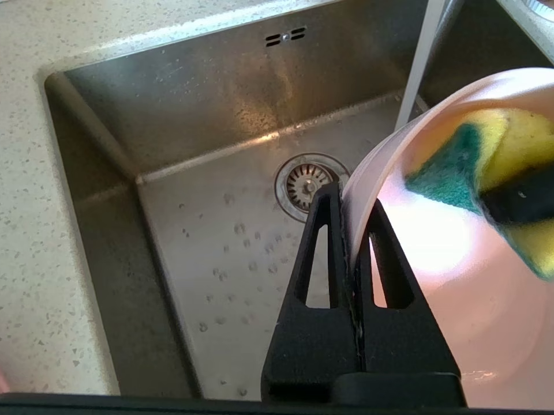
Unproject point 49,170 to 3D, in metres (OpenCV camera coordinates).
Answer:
(-0.186, -0.030, 0.323)

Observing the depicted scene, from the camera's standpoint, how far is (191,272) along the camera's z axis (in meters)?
0.51

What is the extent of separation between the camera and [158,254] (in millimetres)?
516

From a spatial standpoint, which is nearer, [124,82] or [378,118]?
[124,82]

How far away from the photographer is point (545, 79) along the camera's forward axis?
0.13 m

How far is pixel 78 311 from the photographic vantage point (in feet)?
0.91

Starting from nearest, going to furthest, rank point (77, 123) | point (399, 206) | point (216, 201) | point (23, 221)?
point (399, 206)
point (23, 221)
point (77, 123)
point (216, 201)

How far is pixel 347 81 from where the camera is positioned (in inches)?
21.41

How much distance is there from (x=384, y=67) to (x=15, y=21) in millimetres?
446

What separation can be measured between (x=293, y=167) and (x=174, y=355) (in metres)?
0.30

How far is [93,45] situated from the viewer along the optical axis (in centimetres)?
38.3

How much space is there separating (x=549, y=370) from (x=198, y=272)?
0.42 m

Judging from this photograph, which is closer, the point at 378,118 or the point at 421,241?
the point at 421,241

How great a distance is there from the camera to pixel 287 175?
561 mm

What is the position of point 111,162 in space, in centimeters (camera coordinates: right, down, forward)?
(-20.3, -5.5, 48.0)

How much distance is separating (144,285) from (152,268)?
0.06 metres

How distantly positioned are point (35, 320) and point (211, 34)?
1.006 ft

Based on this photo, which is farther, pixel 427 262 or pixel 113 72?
pixel 113 72

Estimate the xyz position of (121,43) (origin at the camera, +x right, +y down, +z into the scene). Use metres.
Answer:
(-0.153, -0.162, 0.385)

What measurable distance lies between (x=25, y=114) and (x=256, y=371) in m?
0.36

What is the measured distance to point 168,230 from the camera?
0.53m

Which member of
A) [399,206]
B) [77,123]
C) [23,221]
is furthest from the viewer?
[77,123]

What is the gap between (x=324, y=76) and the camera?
1.696 ft
